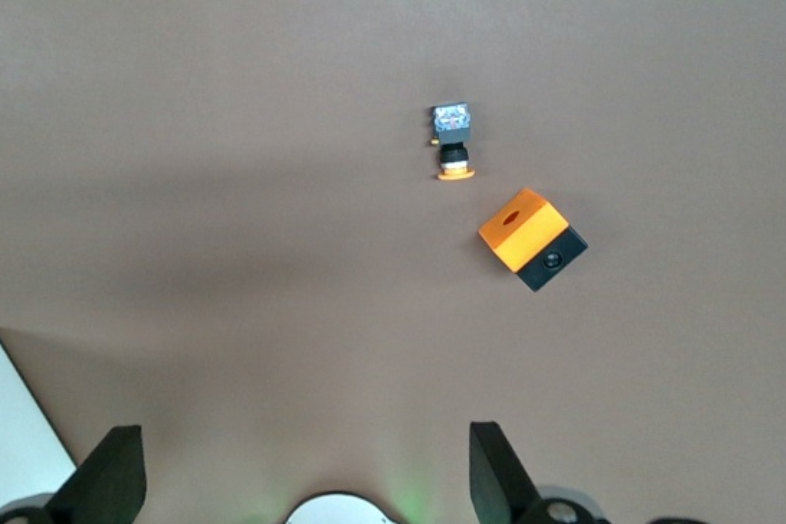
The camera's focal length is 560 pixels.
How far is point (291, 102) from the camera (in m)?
0.584
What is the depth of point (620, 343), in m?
0.654
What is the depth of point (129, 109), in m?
0.589
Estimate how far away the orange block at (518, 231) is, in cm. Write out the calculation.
True size ~ 7.1 cm
Opposite edges: (495, 253), (550, 203)
Size in pixels = sqrt((550 - 495)**2 + (253 - 203)**2) = 74 px
Depth = focal length * true size / size in pixels = 560 * 7.1 / 74 = 53.7 cm
